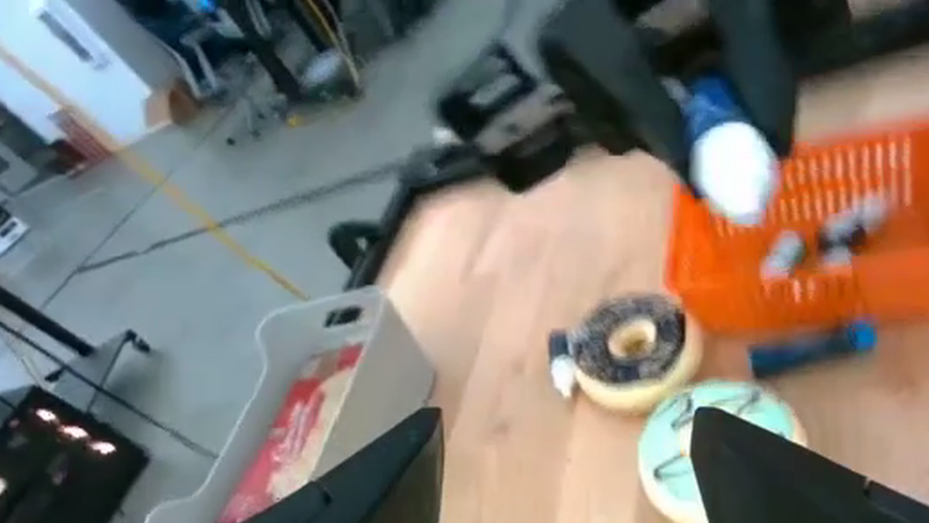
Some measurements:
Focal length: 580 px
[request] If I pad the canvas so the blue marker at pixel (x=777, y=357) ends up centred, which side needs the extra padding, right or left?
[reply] Right.
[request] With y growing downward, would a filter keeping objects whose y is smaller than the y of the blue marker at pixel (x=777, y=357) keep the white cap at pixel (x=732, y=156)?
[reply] Yes.
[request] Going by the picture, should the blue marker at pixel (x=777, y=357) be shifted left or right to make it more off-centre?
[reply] Right.
